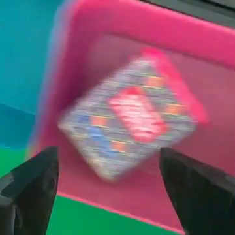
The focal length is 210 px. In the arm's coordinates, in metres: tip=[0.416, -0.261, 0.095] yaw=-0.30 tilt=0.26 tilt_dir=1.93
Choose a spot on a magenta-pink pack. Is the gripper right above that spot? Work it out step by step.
Magenta-pink pack: pixel (133, 121)
Where the gripper would land: (114, 136)
Offset right in the picture ≈ 0.014 m
Offset up in the picture ≈ 0.010 m
Picture right, in the arm's axes = (cos(yaw), sin(yaw)) = (cos(-0.30), sin(-0.30)) = (0.955, -0.296)
Picture up, in the arm's axes = (-sin(yaw), cos(yaw)) = (0.296, 0.955)
Move = offset right × picture right + offset up × picture up = 0.014 × (0.955, -0.296) + 0.010 × (0.296, 0.955) = (0.016, 0.005) m
Target = tip + move = (0.416, -0.261) + (0.016, 0.005) = (0.432, -0.256) m
Distance to move = √(0.016² + 0.005²) = 0.017 m
Lined up (within 0.02 m)? 0.017 < 0.02, so yes
